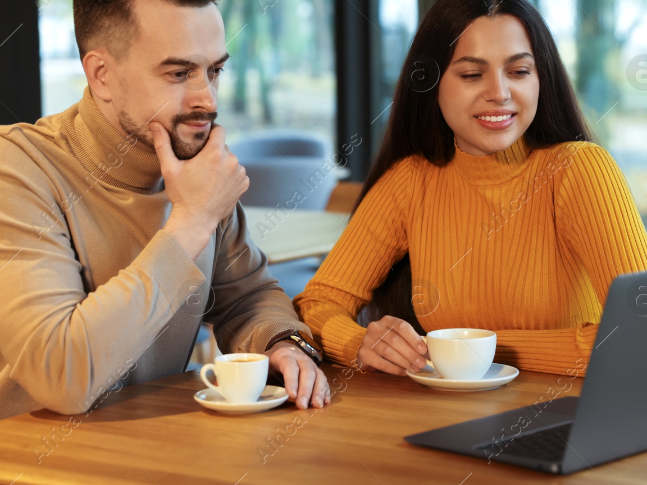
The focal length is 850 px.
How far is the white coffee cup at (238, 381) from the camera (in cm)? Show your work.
Edges: (200, 377), (267, 377)
Actual span ~ 9.5 cm
Span in pixels = 267 - 200 = 67 px
Distance = focal length * actual span / span in pixels = 850 * 9.5 / 67 = 120.5 cm
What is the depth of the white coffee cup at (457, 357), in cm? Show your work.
Edges: (427, 348), (496, 348)
Actual span ~ 10.5 cm
Span in pixels = 496 - 427 = 69 px
Distance = focal length * actual span / span in pixels = 850 * 10.5 / 69 = 129.3 cm
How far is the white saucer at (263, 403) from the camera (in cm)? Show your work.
Edges: (196, 401), (288, 396)
Actual span ~ 13.3 cm
Span in pixels = sqrt((288 - 196)**2 + (401 - 396)**2) = 92 px
Distance = focal length * actual span / span in pixels = 850 * 13.3 / 92 = 122.9 cm
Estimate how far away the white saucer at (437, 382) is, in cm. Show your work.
Edges: (406, 370), (518, 374)
Actual span ~ 17.4 cm
Span in pixels = sqrt((518 - 406)**2 + (374 - 370)**2) = 112 px
Distance = focal length * actual span / span in pixels = 850 * 17.4 / 112 = 132.1 cm
